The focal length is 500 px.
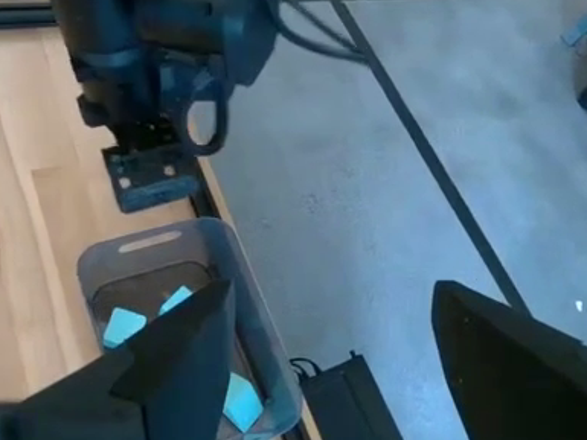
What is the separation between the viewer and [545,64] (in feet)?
8.363

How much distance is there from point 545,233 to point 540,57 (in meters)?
1.125

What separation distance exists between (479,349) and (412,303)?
1551 mm

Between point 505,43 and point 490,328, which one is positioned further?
point 505,43

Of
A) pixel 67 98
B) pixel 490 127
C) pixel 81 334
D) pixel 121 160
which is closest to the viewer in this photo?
pixel 121 160

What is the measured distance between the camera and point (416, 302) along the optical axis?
1584mm

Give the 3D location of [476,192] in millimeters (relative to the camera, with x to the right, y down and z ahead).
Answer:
(708, -106, 1921)

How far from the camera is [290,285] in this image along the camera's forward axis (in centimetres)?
144.7

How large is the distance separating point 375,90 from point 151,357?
6.634ft

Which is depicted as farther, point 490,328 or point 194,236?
point 194,236

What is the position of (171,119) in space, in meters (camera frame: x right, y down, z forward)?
(-0.087, -0.072, 0.350)

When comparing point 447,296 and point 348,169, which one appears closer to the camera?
point 447,296

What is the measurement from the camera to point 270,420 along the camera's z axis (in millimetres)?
434

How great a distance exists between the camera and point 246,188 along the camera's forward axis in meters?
1.550

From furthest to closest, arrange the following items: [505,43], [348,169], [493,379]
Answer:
[505,43] → [348,169] → [493,379]

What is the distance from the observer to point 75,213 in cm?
49.4

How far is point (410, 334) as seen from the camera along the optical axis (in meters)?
1.519

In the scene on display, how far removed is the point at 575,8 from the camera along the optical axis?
9.712 ft

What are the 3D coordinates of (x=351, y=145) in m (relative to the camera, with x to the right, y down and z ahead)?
(0.209, -0.271, 1.796)

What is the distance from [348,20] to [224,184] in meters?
1.074

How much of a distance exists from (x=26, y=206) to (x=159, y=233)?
0.489 ft

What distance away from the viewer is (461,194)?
188.6cm

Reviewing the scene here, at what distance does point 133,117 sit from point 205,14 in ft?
0.381
